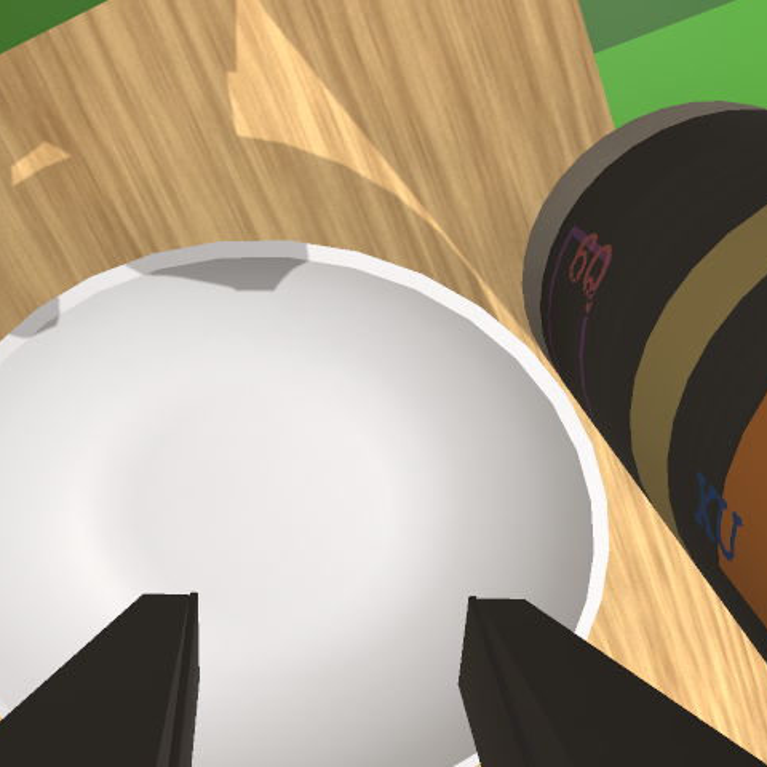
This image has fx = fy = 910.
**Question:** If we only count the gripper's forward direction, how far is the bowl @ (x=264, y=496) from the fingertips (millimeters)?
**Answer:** 81

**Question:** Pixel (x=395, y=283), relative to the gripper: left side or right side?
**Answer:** right

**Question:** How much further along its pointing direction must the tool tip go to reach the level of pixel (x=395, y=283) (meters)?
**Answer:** 0.057

